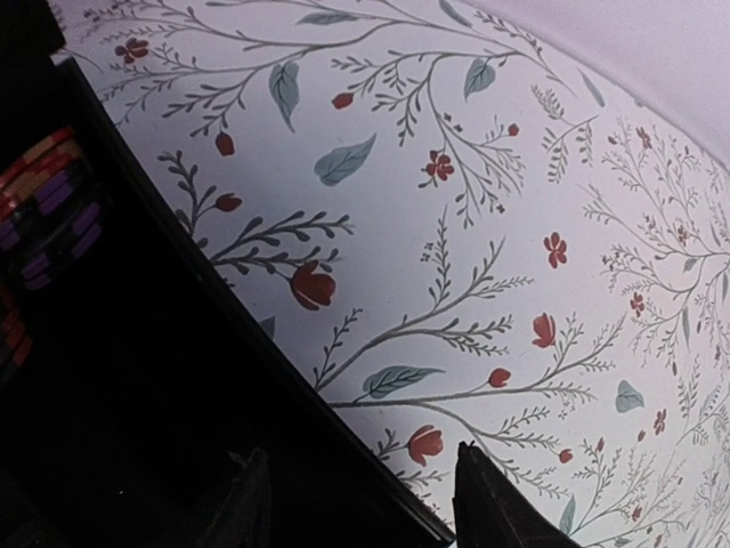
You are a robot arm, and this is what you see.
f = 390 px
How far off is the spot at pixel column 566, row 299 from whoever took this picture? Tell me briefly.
Approximately 16.9 cm.
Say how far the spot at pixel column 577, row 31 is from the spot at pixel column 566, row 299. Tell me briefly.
Around 18.9 cm.
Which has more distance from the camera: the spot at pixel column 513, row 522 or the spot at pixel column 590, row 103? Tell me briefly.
The spot at pixel column 590, row 103 is the farther one.
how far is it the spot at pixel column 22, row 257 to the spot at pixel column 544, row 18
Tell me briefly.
Around 29.4 cm.
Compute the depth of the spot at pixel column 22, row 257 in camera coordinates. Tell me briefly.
It's about 7.5 cm away.
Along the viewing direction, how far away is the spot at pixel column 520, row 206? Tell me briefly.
That's 16.9 cm.
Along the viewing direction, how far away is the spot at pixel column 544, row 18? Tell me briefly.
Depth: 20.1 cm.
